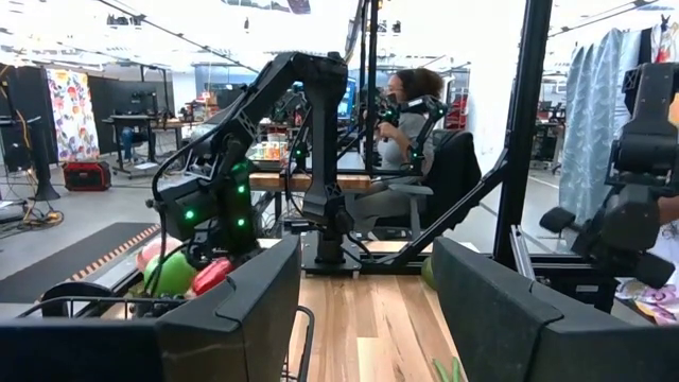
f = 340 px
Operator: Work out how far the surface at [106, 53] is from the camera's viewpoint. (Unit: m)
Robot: 4.859 m.
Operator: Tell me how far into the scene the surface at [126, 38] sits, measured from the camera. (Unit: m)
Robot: Maybe 4.810 m.
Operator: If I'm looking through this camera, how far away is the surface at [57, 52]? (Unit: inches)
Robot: 183.9 in or so.
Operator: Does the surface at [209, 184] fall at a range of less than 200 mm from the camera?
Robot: no
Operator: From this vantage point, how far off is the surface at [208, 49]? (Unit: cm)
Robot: Looks like 494.6 cm.
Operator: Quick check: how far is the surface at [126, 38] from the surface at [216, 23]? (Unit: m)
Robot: That's roughly 1.284 m.
